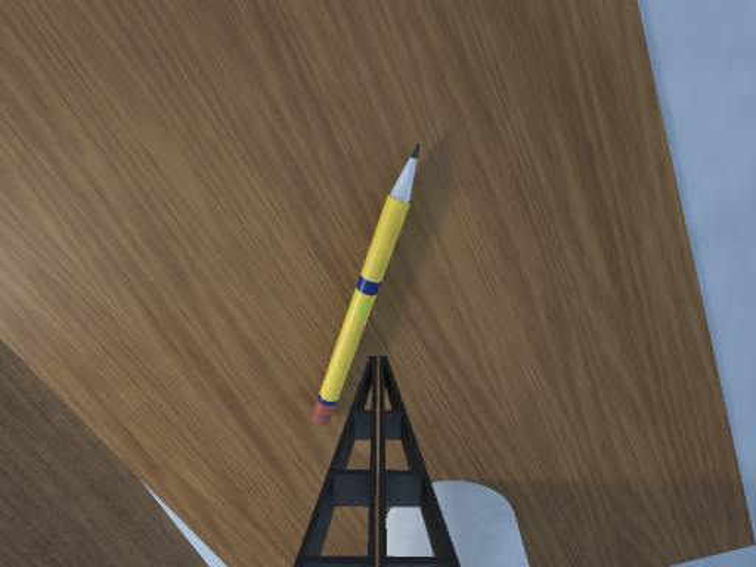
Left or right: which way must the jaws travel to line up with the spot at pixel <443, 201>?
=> right
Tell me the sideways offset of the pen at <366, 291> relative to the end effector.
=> left 0.2 in
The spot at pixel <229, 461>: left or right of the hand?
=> left
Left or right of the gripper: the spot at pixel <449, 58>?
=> right
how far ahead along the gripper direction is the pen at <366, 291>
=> around 1.8 in
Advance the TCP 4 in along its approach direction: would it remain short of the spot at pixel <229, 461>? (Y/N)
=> N
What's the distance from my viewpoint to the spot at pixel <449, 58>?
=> around 6.4 in
